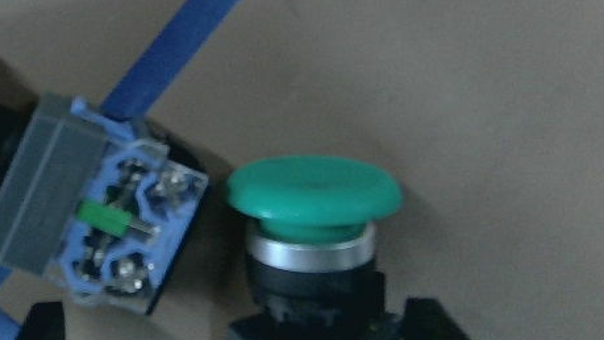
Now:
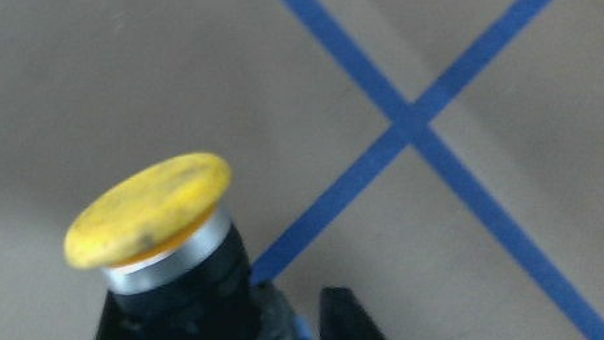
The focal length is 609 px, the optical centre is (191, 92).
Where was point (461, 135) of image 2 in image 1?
out of view
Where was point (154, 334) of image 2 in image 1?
moved
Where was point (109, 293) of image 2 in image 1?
on the gripper
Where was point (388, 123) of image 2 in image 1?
out of view
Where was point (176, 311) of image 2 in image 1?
moved
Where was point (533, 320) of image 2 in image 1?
out of view
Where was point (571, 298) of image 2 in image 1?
out of view
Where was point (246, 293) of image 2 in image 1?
moved
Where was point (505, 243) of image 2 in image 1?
out of view
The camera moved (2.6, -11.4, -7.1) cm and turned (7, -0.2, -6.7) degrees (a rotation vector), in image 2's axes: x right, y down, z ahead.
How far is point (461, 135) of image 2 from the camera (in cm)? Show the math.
Same point in image 1: out of view, so can't triangulate
Estimated depth ≈ 22.9 cm
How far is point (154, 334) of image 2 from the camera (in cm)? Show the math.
Same point in image 1: it moved, so can't triangulate
Estimated depth ≈ 13.3 cm
